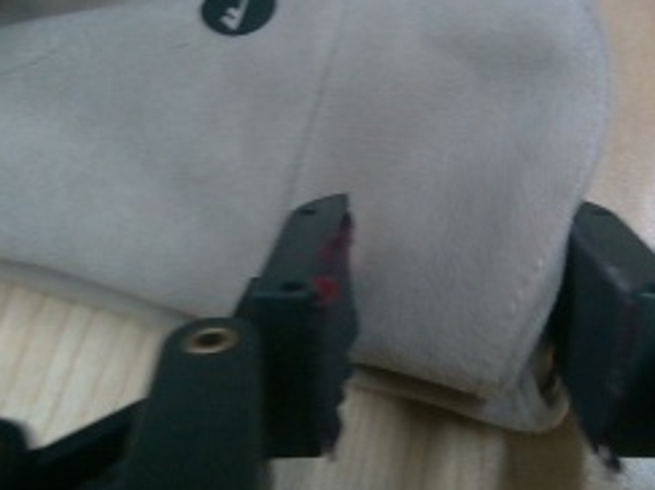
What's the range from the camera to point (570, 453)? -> 0.094 m
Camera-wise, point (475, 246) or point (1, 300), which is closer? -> Point (475, 246)
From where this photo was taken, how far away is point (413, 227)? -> 0.094 m
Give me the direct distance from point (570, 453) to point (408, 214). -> 0.048 m
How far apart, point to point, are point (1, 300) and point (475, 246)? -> 0.103 m
